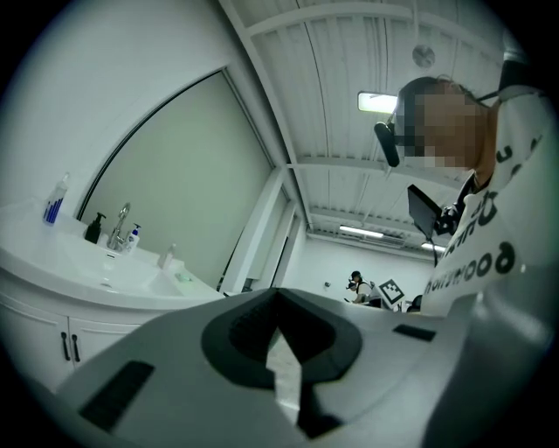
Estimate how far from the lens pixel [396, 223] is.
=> Depth: 2672 mm.
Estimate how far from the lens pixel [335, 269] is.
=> Depth: 3992 mm.
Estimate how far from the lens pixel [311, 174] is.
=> Depth: 2468 mm.
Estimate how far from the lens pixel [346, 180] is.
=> Depth: 2294 mm.
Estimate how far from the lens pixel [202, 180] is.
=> Depth: 1097 mm.
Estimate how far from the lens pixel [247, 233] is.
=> Depth: 1778 mm.
